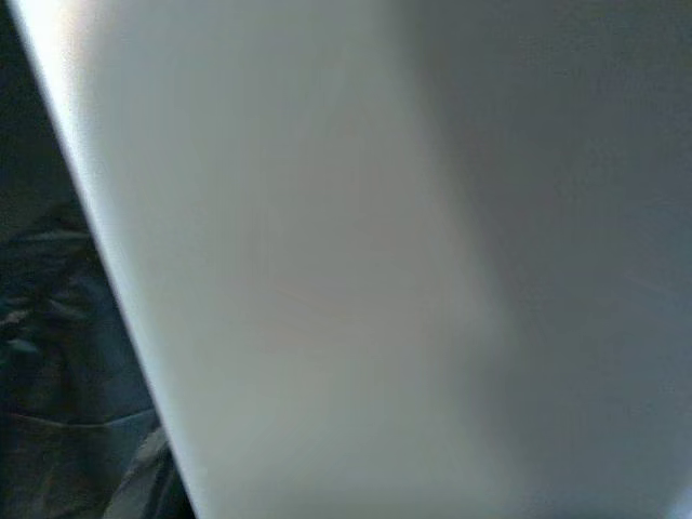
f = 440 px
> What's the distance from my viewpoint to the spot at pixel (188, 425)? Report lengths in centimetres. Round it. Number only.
6
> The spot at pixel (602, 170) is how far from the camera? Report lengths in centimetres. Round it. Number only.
5
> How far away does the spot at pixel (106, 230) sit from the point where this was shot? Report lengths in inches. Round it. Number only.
2
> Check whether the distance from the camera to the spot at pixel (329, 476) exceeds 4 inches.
no
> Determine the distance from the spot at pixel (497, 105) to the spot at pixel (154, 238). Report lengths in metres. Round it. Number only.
0.05
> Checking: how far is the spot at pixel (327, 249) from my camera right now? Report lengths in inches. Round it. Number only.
2
